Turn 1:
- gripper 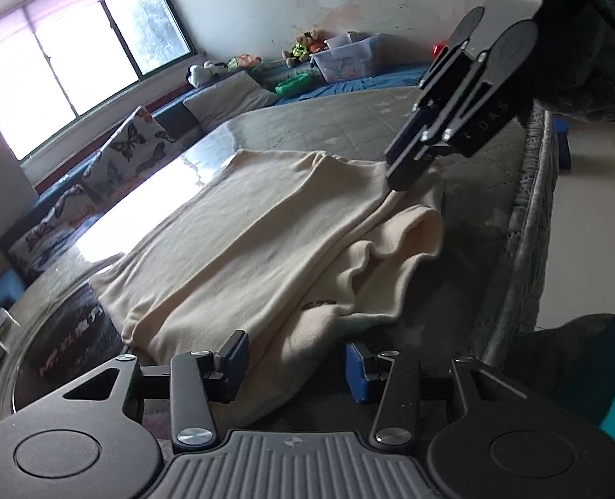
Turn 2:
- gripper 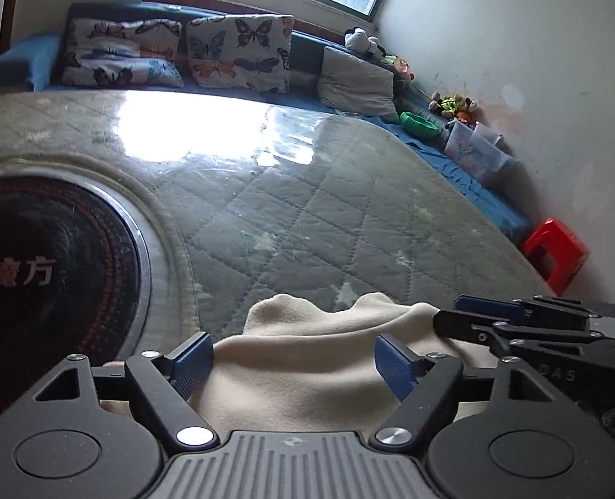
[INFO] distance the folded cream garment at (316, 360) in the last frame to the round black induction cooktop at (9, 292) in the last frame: 0.2 m
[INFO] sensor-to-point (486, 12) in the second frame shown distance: 1.7 m
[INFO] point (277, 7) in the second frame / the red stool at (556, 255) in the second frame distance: 2.5 m
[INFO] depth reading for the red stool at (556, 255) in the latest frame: 1.3 m
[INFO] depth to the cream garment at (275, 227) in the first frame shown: 0.3 m
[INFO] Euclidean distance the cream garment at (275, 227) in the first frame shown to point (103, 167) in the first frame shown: 1.9 m
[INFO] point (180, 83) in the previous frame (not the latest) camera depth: 2.7 m
